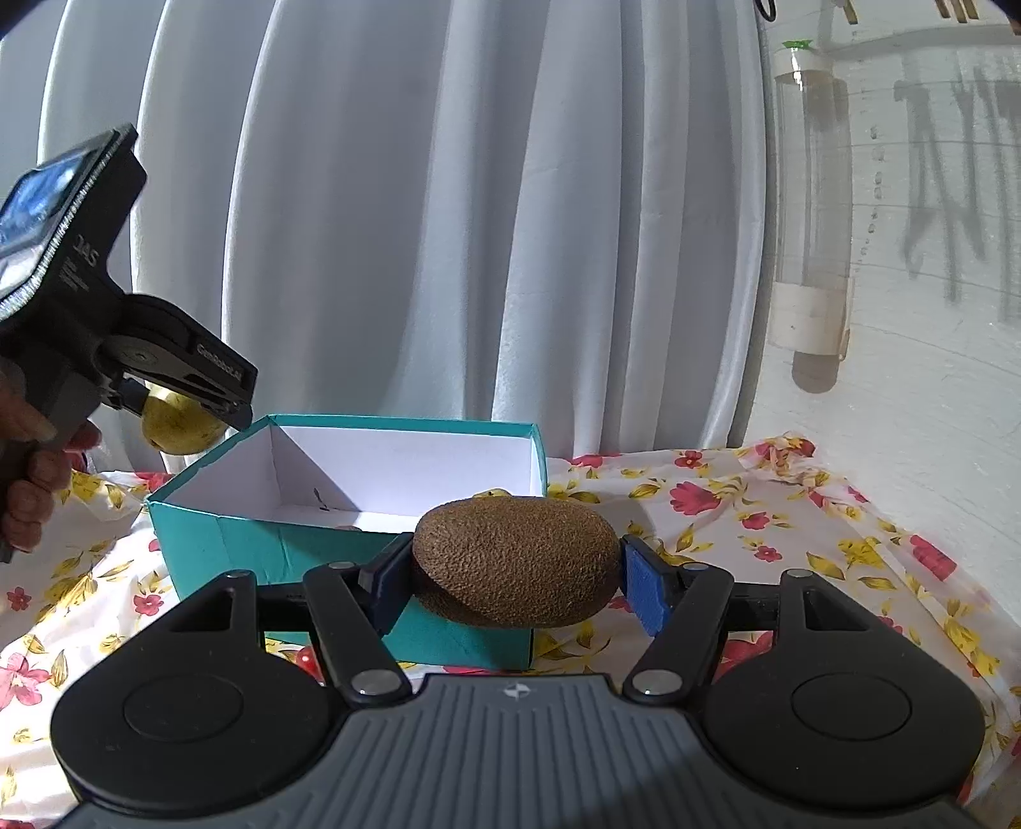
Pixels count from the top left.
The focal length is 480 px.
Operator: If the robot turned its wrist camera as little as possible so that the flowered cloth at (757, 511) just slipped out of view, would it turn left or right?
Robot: left
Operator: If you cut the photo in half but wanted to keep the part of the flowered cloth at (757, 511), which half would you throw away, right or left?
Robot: left
